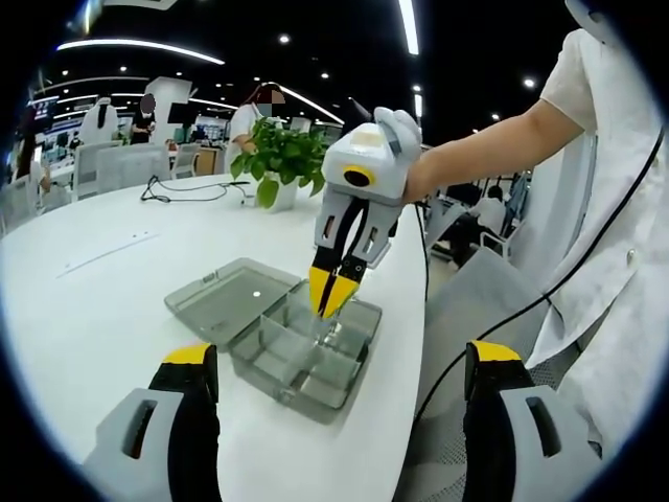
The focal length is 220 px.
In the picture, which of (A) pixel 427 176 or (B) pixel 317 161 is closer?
(A) pixel 427 176

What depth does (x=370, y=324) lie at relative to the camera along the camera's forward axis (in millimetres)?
272

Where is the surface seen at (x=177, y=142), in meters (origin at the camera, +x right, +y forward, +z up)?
(-2.528, 2.433, 1.666)

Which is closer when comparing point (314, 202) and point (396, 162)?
point (396, 162)

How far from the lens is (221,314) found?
222 mm

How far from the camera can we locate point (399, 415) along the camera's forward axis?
0.176 metres

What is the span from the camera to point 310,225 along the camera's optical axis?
650 millimetres

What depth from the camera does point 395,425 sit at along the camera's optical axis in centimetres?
16.5

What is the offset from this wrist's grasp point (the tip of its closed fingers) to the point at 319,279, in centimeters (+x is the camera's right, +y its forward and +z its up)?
(-2.3, 9.1, 3.0)

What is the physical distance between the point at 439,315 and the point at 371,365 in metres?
0.159

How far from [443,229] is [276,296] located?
1252 mm

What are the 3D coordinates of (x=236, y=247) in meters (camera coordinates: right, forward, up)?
(-0.212, 0.420, 0.005)

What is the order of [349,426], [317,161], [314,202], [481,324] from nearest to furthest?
[349,426], [481,324], [317,161], [314,202]

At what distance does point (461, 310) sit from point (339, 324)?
18.5 centimetres

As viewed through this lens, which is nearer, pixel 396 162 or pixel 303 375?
pixel 396 162

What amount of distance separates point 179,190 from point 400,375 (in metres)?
0.943

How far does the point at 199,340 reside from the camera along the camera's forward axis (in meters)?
0.201

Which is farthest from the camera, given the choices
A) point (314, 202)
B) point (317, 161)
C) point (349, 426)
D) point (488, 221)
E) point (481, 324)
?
point (488, 221)

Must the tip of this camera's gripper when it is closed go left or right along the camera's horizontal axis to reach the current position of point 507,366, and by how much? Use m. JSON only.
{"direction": "right", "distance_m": 0.068}

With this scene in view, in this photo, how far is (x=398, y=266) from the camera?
1.721 ft

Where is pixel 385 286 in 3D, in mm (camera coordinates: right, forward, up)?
(90, 424, -72)

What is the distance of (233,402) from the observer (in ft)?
0.499

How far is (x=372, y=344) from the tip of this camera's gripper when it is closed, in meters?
0.176

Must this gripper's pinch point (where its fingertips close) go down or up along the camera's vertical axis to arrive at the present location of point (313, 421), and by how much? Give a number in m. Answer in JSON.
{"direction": "down", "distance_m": 0.101}

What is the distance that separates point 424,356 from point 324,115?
5993 millimetres

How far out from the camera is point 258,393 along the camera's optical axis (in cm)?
17.0

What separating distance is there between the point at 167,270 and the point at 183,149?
2.577 m
